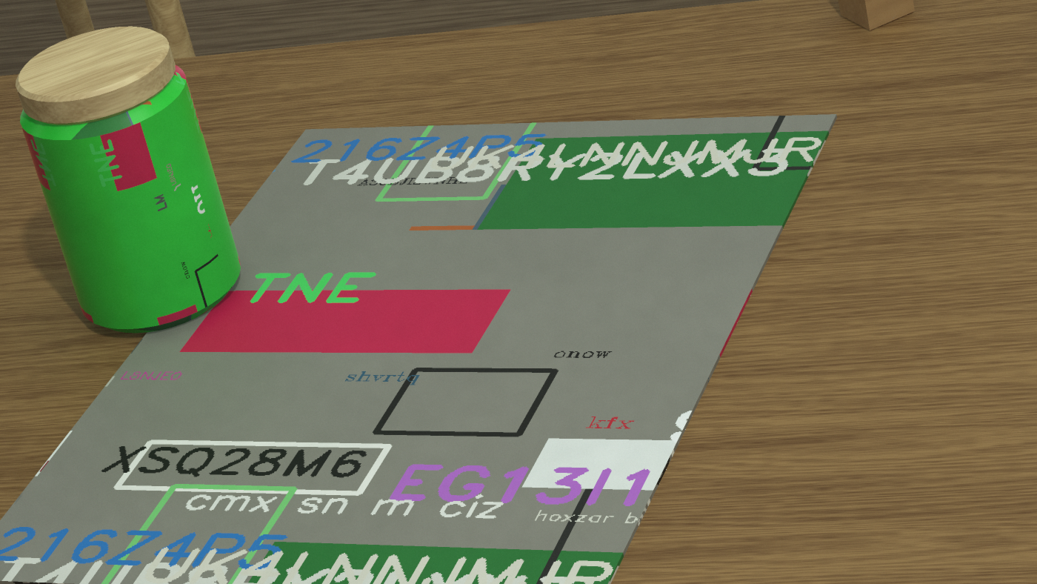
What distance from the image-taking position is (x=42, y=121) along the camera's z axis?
1326 mm

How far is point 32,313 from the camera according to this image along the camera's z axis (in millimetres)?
1419

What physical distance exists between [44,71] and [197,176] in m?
0.086

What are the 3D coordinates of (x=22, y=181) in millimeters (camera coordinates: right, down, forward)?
(-266, -59, 1552)

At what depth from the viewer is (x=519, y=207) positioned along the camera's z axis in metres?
1.405

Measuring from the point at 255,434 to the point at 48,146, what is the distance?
17.2 cm

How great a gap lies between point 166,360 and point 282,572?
202mm

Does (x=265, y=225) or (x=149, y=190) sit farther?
(x=265, y=225)

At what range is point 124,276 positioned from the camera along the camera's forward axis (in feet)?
4.436

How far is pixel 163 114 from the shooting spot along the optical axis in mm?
1327

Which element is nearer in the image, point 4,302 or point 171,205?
point 171,205

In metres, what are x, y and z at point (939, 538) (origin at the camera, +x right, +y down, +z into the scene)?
(0.161, 0.094, 1.106)

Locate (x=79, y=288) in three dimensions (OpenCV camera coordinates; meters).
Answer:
(-0.208, -0.002, 1.374)

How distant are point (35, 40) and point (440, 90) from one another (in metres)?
1.890

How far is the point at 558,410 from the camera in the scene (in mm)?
1239

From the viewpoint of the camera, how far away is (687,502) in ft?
3.812

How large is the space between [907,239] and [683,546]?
0.237 m

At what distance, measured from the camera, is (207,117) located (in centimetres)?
157.4

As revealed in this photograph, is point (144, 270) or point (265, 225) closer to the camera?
point (144, 270)

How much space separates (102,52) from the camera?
134.5cm

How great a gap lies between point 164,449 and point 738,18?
437mm
